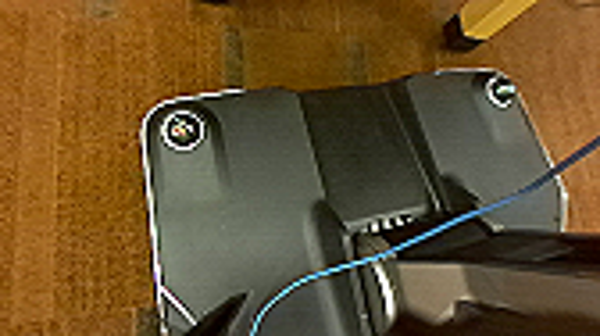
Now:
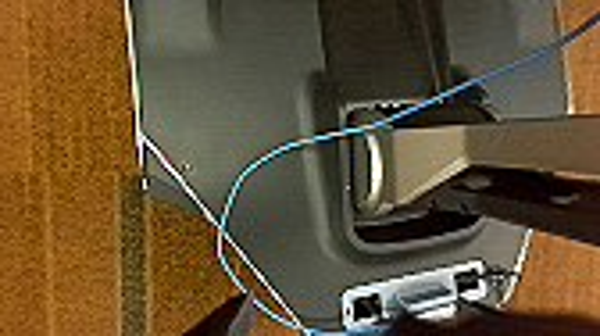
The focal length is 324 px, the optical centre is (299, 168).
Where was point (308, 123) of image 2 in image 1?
[316, 250]
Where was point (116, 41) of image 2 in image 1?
[134, 181]
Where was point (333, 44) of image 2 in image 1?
[330, 171]
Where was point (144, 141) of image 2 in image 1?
[165, 292]
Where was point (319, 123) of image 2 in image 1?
[326, 248]
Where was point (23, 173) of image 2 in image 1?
[44, 320]
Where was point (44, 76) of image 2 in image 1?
[69, 223]
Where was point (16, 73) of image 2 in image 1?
[44, 223]
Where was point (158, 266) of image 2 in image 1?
out of view
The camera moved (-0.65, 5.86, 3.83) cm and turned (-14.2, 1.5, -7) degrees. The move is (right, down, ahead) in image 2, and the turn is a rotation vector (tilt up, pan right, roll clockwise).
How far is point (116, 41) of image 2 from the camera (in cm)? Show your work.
In image 1: (134, 181)
Lens distortion: small
Corrected for the turn = (134, 181) rotated by (14.2, -1.5, 7) degrees = (123, 78)
Disparity in y = 78 - 41 = 37 px
Pixels from centre = 78 - 168 = -90 px
Depth = (focal length · move down - pixels from centre · move ahead) / disparity = (324 · 5.86 - (-90) · 3.83) / 37 = (1898.64 - (-344.7)) / 37 = 2243.34 / 37 = 60.6 cm
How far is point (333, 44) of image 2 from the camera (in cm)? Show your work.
In image 1: (330, 171)
Lens distortion: small
Corrected for the turn = (330, 171) rotated by (14.2, -1.5, 7) degrees = (327, 93)
Disparity in y = 93 - 44 = 49 px
Pixels from centre = 93 - 168 = -75 px
Depth = (focal length · move down - pixels from centre · move ahead) / disparity = (324 · 5.86 - (-75) · 3.83) / 49 = (1898.64 - (-287.25)) / 49 = 2185.89 / 49 = 44.6 cm
